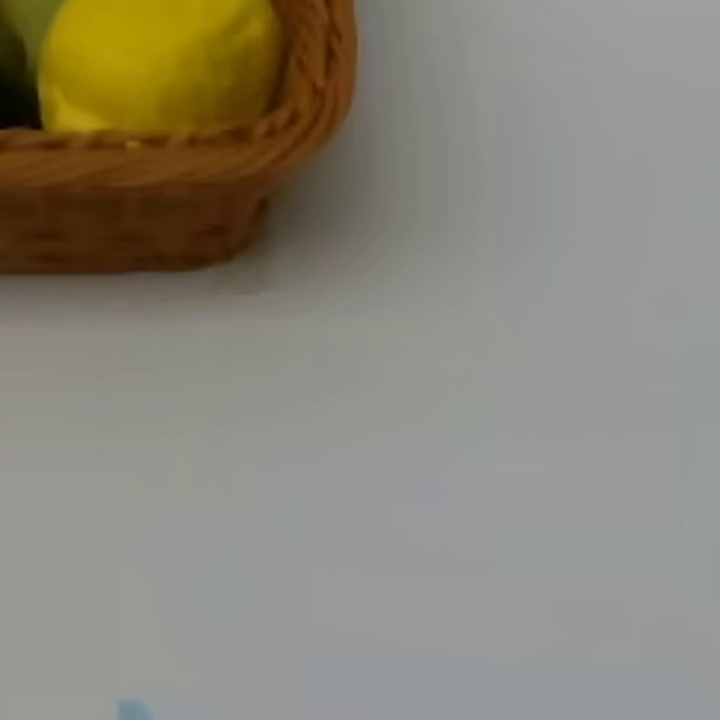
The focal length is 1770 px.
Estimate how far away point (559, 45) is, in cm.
63.6
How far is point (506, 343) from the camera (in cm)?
52.9
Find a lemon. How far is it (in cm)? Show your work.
Location: (163, 39)
Edges: (45, 41), (281, 41)
Apparent size = 281 - 45 = 236 px
Physical size: about 6.7 cm
Distance from the camera = focal length * physical size / apparent size = 1770 * 6.7 / 236 = 50.2 cm
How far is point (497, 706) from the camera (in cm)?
43.9
